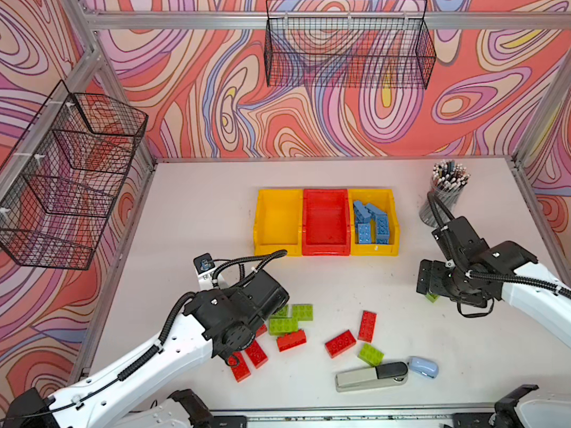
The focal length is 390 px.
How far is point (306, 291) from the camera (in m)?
0.969
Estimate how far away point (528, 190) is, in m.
1.237
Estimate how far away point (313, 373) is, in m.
0.822
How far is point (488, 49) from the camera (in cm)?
102.5
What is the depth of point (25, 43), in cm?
75.6
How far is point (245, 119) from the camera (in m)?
1.179
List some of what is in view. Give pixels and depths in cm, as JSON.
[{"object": "grey black stapler", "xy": [387, 373], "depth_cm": 77.7}, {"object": "red plastic bin", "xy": [326, 212], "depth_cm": 112.1}]
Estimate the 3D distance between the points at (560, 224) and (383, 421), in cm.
73.1
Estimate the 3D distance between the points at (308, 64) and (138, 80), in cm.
46.6
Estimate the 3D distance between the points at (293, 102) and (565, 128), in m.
0.763
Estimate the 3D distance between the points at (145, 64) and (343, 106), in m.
0.553
